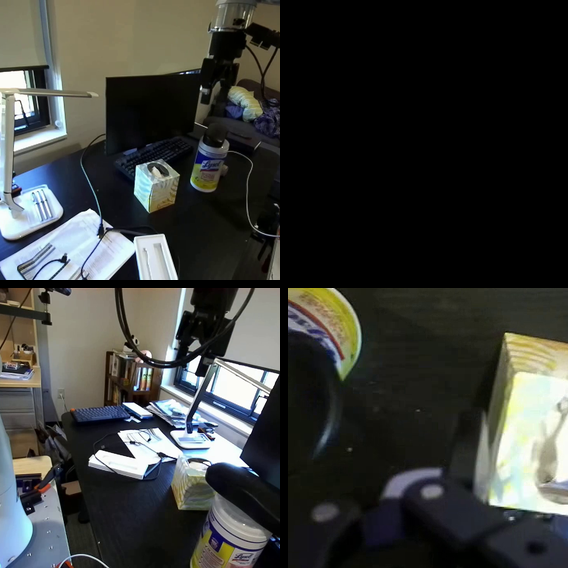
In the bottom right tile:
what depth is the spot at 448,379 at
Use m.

about 0.572 m

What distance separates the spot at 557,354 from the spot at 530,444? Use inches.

about 3.9 in

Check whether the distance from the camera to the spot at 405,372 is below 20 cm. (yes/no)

no

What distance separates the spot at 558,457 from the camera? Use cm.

about 45.4 cm

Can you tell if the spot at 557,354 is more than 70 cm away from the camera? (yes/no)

no

